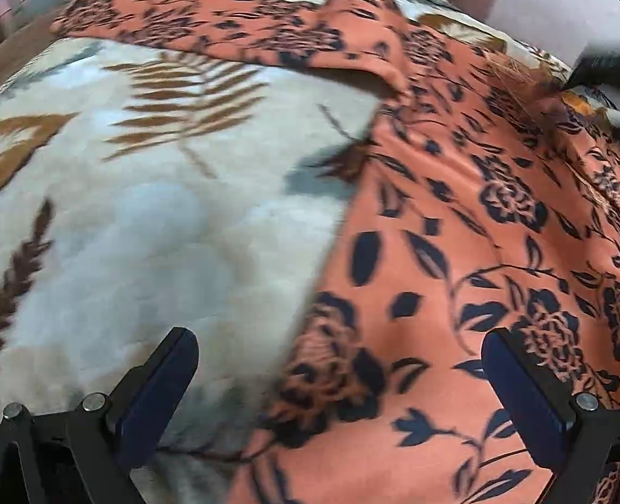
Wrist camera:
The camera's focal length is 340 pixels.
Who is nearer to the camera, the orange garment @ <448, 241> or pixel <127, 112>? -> orange garment @ <448, 241>
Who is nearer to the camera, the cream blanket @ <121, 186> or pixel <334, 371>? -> pixel <334, 371>
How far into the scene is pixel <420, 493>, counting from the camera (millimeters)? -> 124
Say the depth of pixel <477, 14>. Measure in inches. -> 17.1
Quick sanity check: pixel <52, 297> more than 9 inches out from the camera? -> nope
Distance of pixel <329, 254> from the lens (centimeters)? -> 18.4
